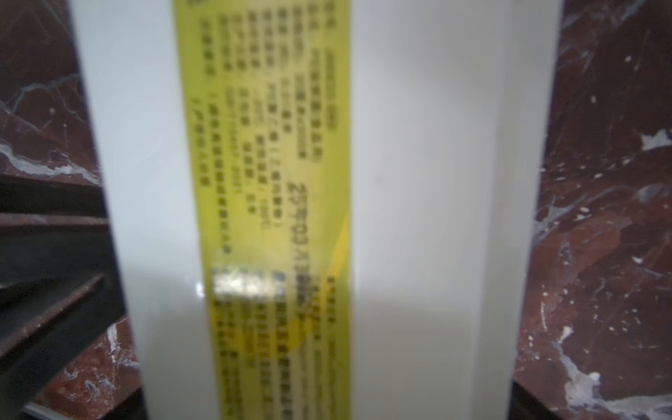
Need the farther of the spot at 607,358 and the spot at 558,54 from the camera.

the spot at 607,358

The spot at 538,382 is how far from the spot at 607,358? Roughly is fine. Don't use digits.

four centimetres

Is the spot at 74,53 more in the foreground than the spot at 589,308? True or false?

false

